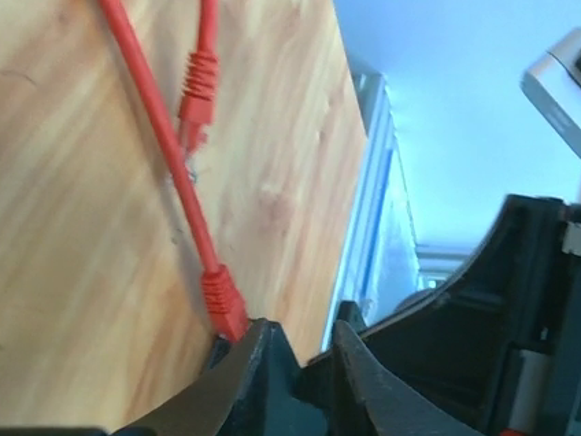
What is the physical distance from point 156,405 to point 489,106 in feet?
1.37

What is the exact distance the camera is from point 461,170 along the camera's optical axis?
570 mm

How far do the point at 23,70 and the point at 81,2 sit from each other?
0.03 metres

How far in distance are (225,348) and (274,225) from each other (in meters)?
0.08

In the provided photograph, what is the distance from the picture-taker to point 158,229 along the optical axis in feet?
0.60

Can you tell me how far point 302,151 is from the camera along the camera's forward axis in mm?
305

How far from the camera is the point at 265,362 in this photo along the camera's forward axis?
4.83 inches

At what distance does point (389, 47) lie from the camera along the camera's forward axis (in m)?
0.45

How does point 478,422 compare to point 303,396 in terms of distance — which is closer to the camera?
point 478,422

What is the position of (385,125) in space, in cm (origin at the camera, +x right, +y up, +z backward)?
(8.8, 8.4, -49.7)

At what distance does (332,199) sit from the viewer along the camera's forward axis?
0.36 m

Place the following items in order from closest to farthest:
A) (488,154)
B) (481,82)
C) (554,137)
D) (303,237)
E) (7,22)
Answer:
(7,22)
(303,237)
(481,82)
(554,137)
(488,154)

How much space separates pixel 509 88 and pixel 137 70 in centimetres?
39.1

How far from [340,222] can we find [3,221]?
0.896ft

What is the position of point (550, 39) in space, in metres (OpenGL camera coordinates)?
(0.201, 0.138, -0.418)

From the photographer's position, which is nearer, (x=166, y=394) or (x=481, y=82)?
(x=166, y=394)

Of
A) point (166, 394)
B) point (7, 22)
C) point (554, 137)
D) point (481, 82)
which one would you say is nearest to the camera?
point (7, 22)

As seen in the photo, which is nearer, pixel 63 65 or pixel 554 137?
pixel 63 65

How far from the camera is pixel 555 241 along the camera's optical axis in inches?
6.65

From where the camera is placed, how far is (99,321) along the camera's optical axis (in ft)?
0.51

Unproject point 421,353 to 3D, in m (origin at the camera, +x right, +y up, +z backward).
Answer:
(0.050, -0.051, -0.198)

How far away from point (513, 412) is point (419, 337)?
0.04 metres

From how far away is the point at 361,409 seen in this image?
85 mm
